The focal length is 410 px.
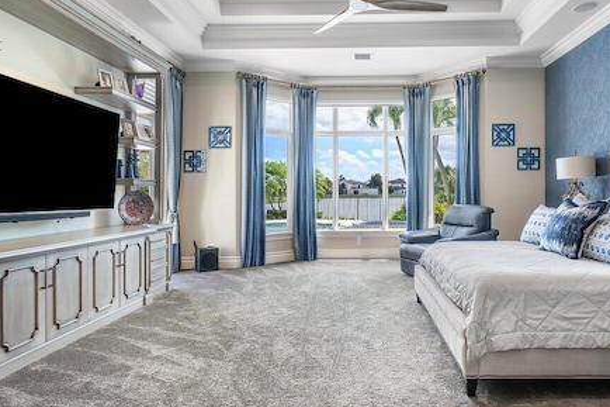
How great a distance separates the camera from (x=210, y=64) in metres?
5.65

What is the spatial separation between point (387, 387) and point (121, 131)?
3.49 metres

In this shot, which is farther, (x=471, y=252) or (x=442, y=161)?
(x=442, y=161)

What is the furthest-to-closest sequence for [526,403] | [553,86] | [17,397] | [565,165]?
[553,86] > [565,165] > [17,397] > [526,403]

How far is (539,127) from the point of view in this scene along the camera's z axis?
504cm

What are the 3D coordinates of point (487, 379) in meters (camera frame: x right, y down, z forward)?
(0.99, 0.95, 2.13)

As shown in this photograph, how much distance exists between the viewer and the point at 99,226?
4238mm

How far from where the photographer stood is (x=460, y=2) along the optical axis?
4.22 metres

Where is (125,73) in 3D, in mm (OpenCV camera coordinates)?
(-1870, -1375, 4654)

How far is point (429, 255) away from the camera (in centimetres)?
325

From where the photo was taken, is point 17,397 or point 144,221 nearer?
point 17,397

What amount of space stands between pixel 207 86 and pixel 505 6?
379cm

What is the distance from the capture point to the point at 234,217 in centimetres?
573

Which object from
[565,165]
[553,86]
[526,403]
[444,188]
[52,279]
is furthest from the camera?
[444,188]

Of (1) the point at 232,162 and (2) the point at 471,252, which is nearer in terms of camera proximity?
(2) the point at 471,252

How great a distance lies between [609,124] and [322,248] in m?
4.02

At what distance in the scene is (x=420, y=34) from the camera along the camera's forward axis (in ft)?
15.2

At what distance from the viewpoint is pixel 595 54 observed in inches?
152

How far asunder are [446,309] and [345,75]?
4393 mm

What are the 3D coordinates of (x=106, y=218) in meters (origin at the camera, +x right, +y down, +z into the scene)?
(-1.92, 0.15, 4.33)

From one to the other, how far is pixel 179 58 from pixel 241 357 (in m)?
4.20

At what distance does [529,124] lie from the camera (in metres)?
5.06

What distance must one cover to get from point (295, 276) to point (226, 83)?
107 inches
